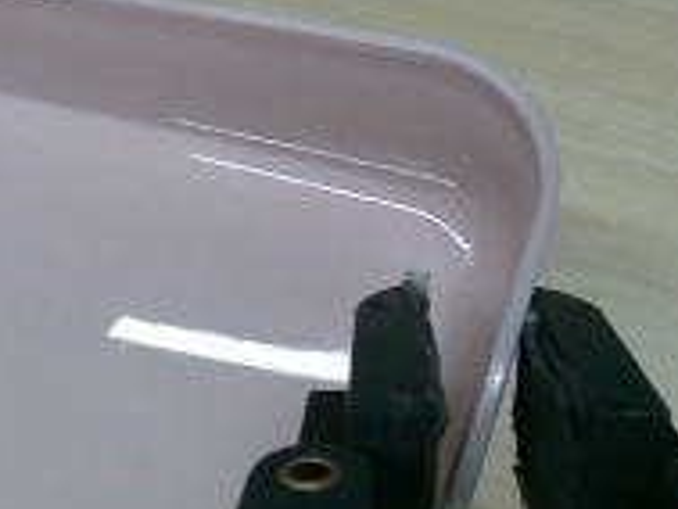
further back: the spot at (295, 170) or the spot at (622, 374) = the spot at (295, 170)
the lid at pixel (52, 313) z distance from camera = 17.9 cm
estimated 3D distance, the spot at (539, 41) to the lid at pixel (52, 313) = 17.2 cm
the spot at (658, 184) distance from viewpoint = 22.4 cm
